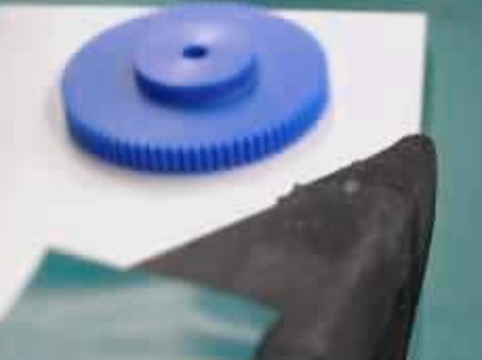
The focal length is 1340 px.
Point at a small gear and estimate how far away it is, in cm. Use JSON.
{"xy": [196, 87], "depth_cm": 55.6}
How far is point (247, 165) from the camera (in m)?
0.550
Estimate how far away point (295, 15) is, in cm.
65.3
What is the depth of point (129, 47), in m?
0.597
